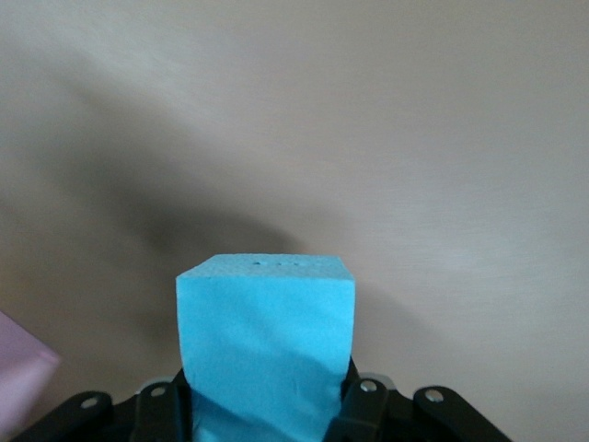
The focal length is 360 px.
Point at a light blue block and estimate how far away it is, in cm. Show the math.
Position in the image: (267, 319)
Endpoints: (180, 348), (351, 348)
Apparent size = 351 - 180 = 171 px
Actual size ≈ 5.6 cm
Distance from the camera = focal length * actual size / apparent size = 360 * 5.6 / 171 = 11.8 cm
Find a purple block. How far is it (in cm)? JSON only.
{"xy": [29, 363], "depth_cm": 23.9}
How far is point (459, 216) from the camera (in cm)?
22.0
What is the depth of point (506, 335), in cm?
21.8
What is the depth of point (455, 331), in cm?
22.1
